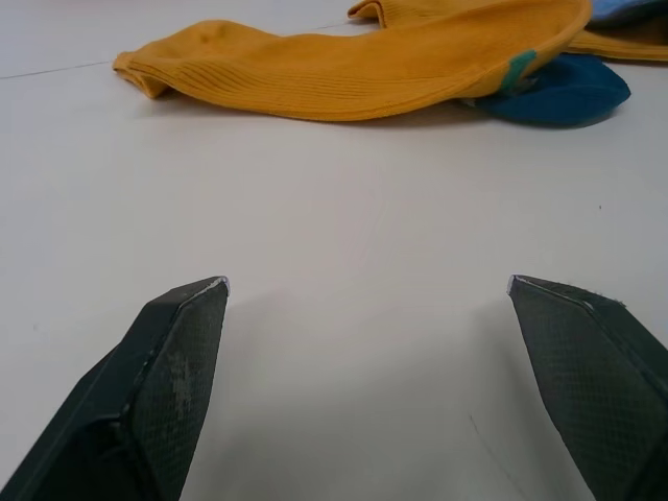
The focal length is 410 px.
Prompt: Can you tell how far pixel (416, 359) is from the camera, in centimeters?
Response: 11.2 centimeters.

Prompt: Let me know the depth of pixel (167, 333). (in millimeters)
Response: 67 millimeters.

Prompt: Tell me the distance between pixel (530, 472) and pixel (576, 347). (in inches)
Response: 1.5 inches.

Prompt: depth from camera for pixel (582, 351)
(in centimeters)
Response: 7.2 centimeters.

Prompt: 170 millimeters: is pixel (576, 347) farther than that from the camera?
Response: No.

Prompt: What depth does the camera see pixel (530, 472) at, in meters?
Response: 0.092 meters.

